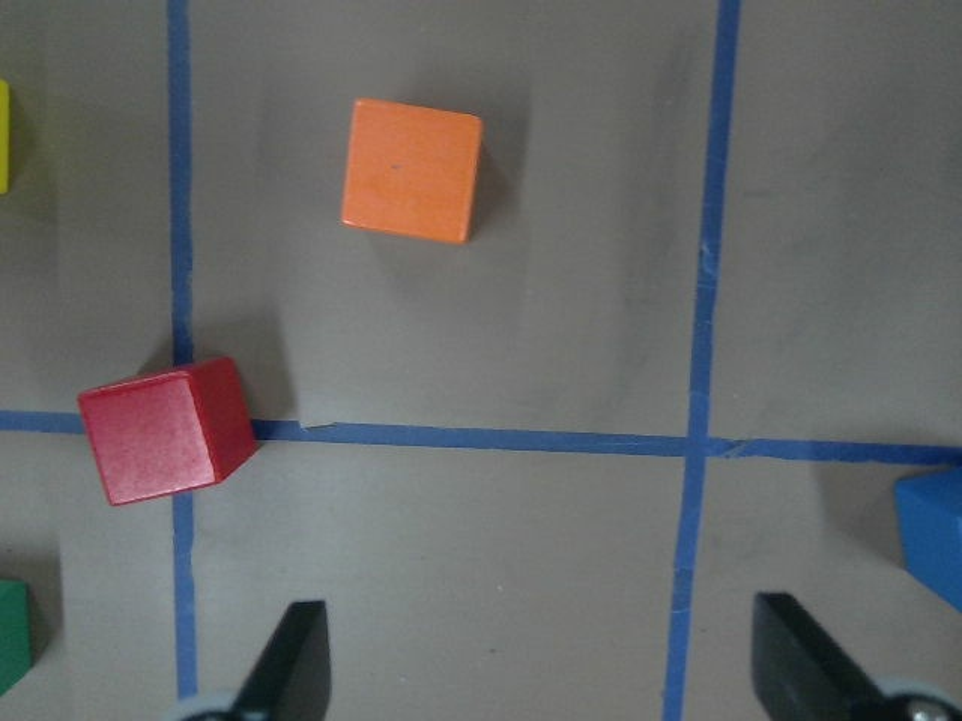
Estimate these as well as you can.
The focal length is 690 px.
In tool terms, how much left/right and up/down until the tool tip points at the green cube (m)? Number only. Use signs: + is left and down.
(+0.241, +0.082)
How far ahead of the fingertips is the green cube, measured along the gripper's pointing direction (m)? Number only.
0.171
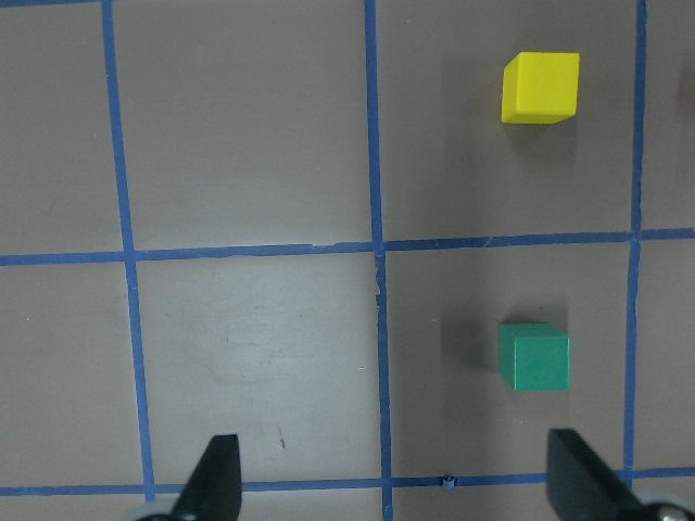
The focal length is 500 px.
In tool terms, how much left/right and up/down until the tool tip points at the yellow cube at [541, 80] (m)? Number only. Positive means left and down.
(-0.145, -0.179)
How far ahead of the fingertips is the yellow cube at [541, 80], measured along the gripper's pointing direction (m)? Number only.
0.272
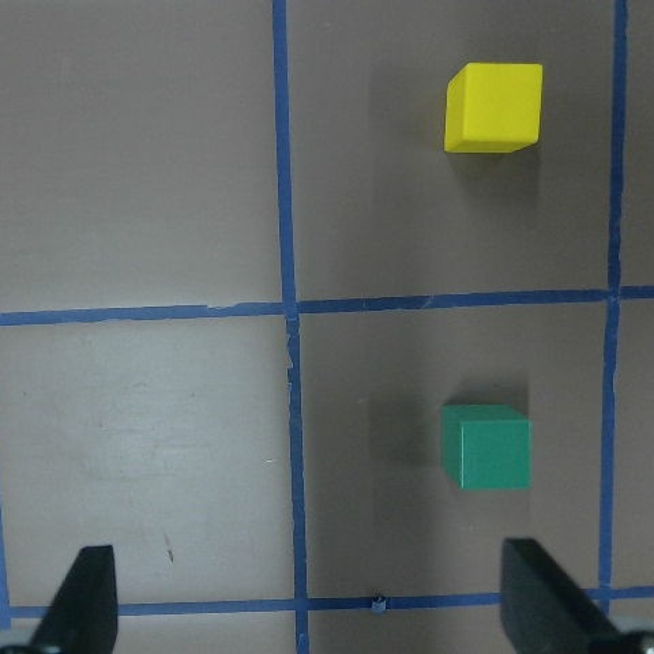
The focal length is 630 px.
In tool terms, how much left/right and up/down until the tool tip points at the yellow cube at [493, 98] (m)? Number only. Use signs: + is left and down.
(-0.144, -0.181)
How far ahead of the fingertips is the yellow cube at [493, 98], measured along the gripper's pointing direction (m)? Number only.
0.271
